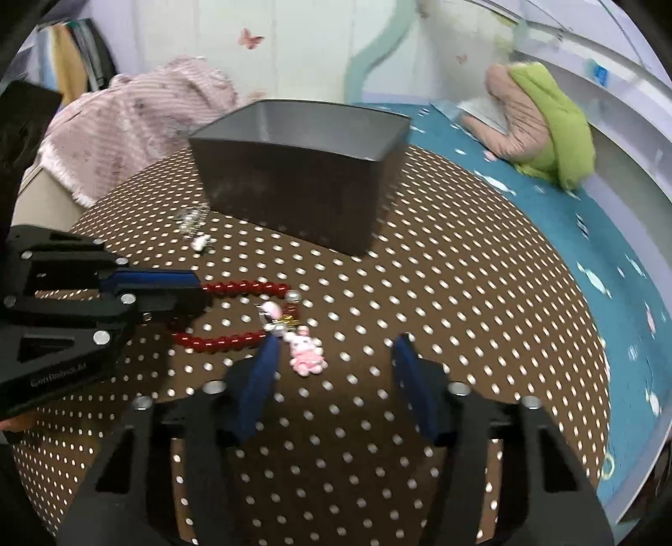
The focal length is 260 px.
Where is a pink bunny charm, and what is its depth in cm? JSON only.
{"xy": [306, 360], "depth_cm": 11.9}
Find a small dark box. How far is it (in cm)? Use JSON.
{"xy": [311, 171], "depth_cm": 13.1}
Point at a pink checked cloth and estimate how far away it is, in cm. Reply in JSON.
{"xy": [157, 120], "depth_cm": 56.4}
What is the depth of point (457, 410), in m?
0.07
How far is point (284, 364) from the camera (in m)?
0.12
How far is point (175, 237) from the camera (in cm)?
17.9
